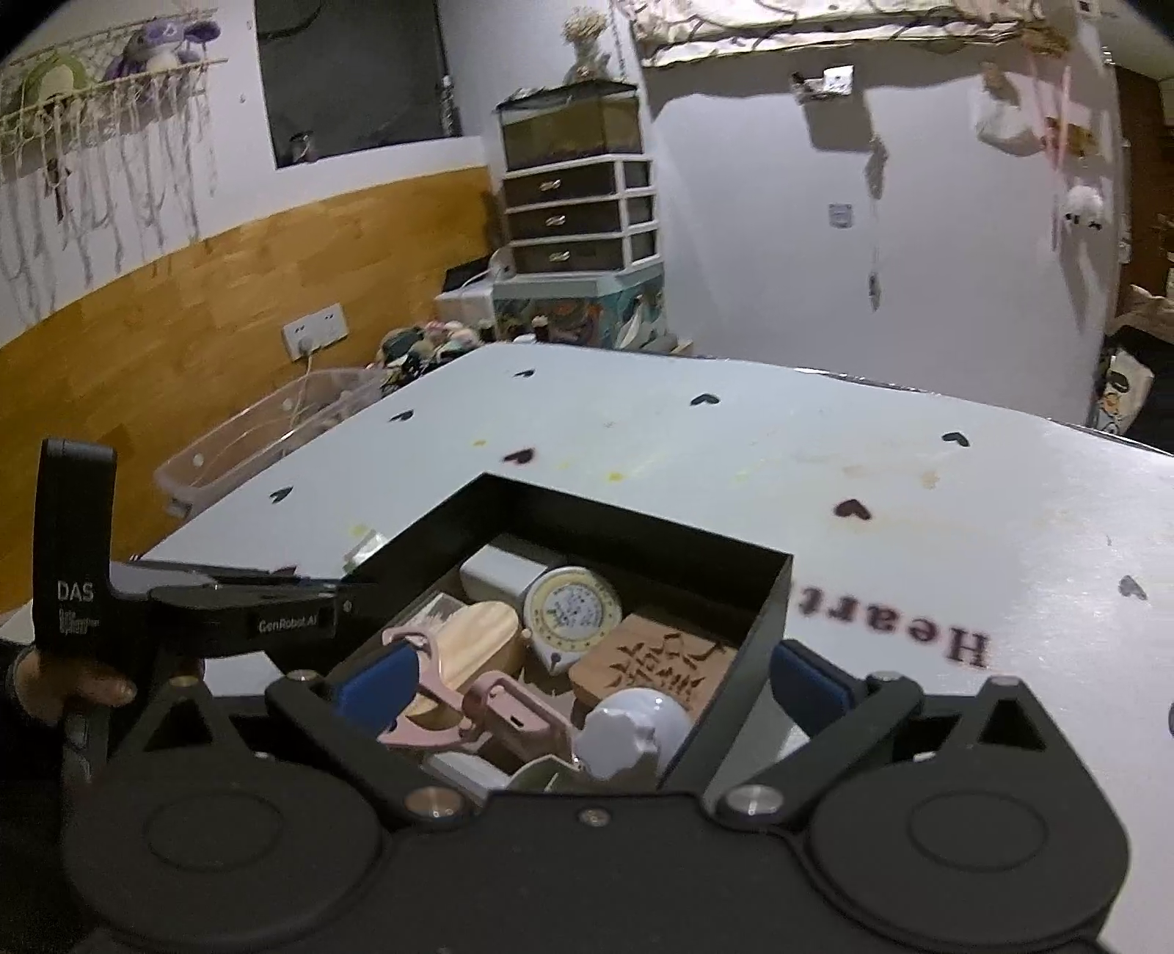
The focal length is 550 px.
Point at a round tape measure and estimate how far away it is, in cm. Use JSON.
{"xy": [573, 608], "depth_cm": 28.4}
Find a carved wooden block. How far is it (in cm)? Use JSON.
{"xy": [652, 661], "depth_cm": 25.6}
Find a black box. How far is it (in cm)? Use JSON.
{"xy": [646, 529], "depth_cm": 27.9}
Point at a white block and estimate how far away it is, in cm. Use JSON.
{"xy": [502, 575], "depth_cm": 31.1}
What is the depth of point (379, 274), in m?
1.224
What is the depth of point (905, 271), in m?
0.997
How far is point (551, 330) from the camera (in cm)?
123.6
